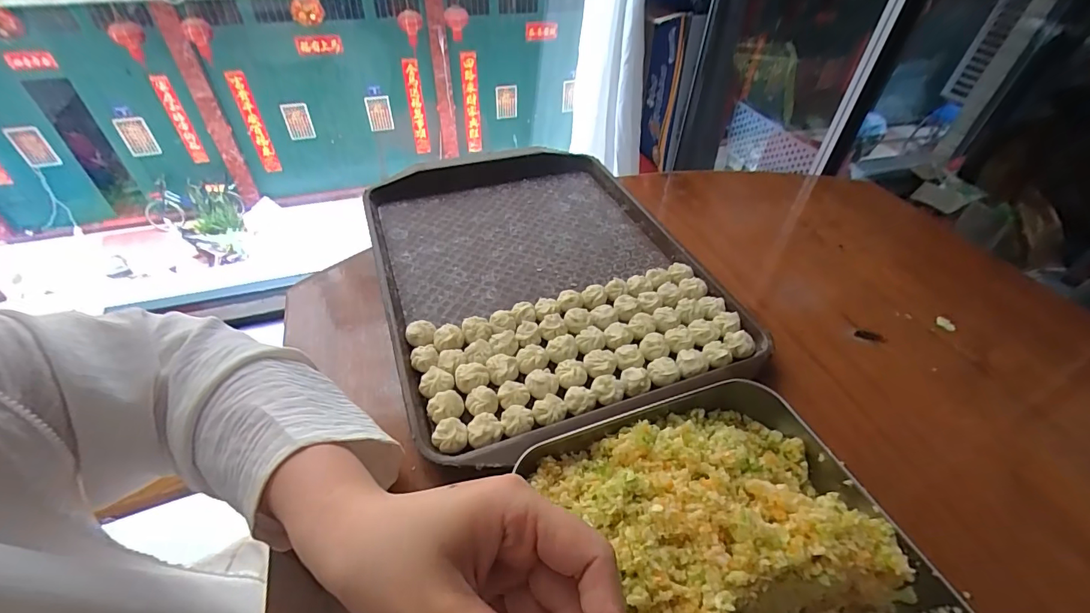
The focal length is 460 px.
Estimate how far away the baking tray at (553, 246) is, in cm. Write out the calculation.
Edges: (413, 444), (753, 320)
Physical size ≈ 36.9 cm
Apparent size = √((753 − 413)² + (444 − 320)²) = 362 px
Depth = focal length × physical size / apparent size = 460 × 36.9 / 362 = 46.9 cm
